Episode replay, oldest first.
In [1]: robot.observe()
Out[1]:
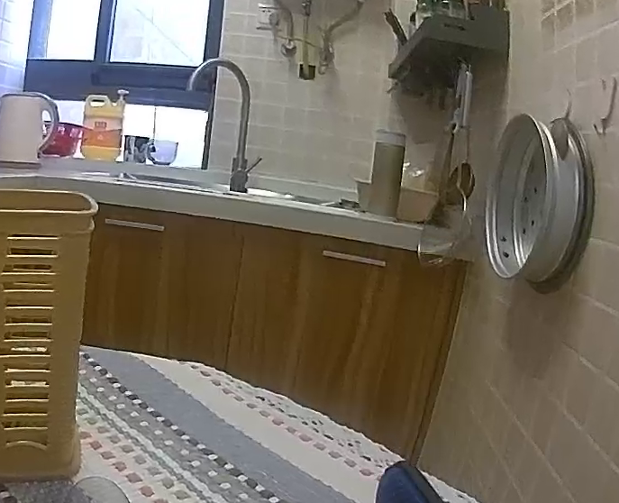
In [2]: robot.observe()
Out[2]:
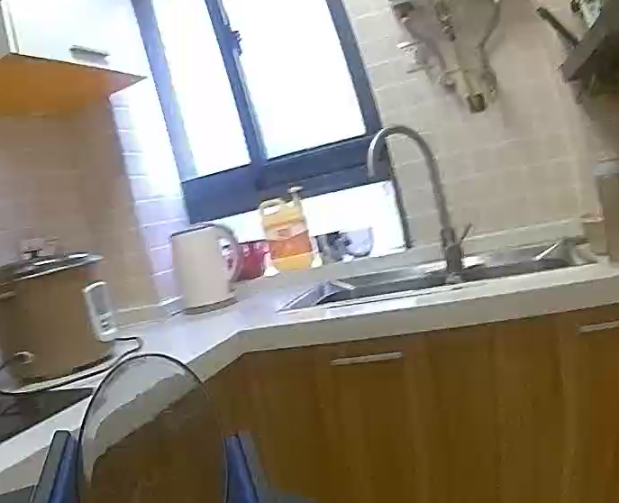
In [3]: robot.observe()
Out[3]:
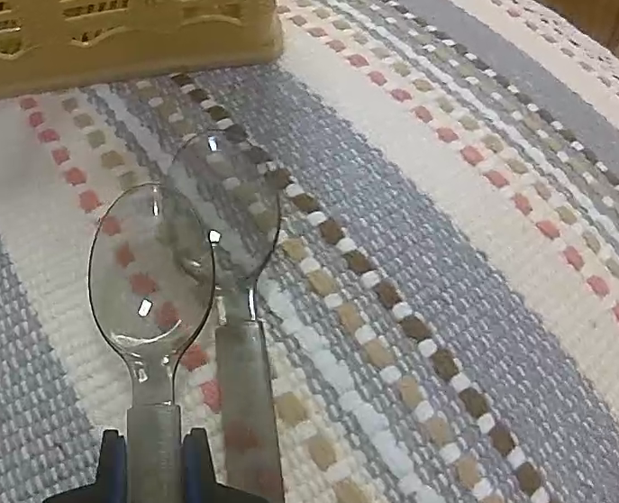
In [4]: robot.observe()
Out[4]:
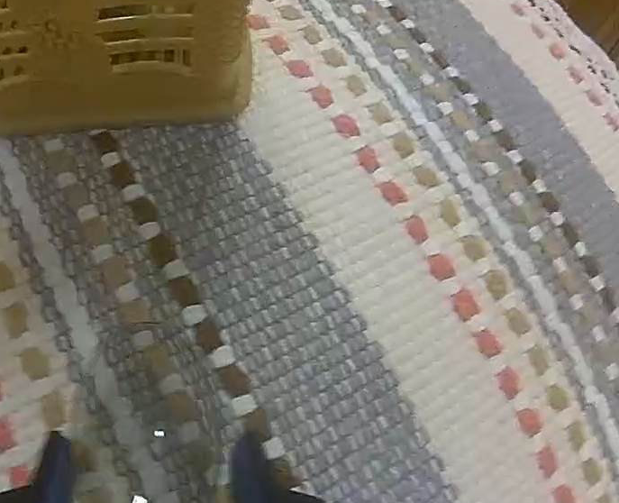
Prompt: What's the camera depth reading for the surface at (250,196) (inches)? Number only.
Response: 6.1

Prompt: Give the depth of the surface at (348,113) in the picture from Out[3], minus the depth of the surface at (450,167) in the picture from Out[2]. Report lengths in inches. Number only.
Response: -53.5

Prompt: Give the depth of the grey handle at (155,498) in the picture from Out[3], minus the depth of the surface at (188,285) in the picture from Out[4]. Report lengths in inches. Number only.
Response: -1.3

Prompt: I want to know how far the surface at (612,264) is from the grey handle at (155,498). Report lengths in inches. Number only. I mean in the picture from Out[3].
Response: 6.6

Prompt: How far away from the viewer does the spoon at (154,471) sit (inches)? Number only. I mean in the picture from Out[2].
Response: 4.5

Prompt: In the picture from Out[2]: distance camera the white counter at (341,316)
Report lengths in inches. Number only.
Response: 43.2

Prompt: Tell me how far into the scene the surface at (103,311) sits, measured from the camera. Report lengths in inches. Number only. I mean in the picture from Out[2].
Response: 42.9

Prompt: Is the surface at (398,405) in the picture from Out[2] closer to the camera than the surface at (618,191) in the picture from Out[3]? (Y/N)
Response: N

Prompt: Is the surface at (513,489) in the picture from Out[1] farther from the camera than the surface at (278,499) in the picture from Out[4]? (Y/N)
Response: Y

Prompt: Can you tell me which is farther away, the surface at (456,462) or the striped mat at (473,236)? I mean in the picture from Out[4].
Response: striped mat at (473,236)

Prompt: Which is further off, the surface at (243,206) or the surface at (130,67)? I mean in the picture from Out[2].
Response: surface at (243,206)

